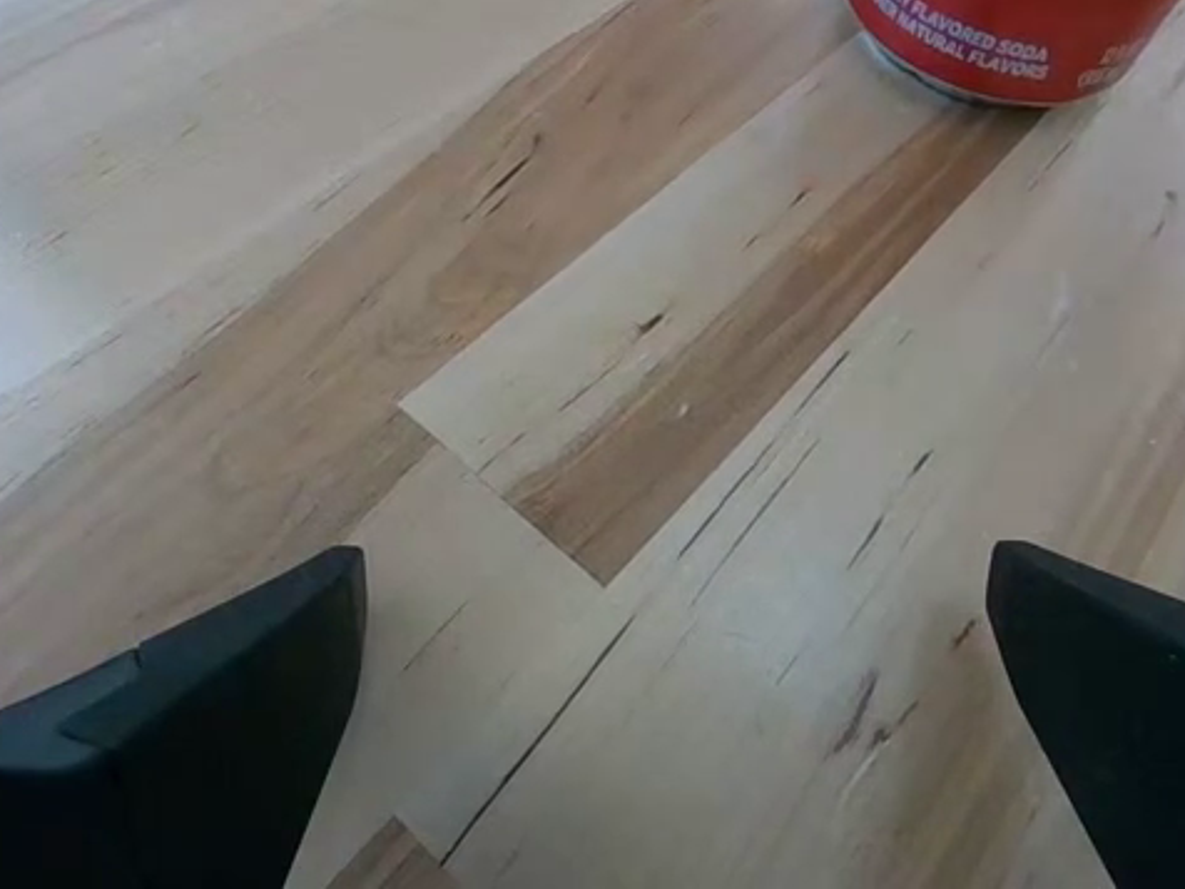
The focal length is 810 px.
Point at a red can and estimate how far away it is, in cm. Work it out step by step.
Position in the image: (1002, 46)
Edges: (880, 49), (1141, 49)
Size in pixels = 1141 - 880 = 261 px
Physical size ≈ 5.0 cm
Depth = focal length × physical size / size in pixels = 810 × 5.0 / 261 = 15.5 cm
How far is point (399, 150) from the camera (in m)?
0.157
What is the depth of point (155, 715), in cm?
6.5
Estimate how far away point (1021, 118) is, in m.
0.175
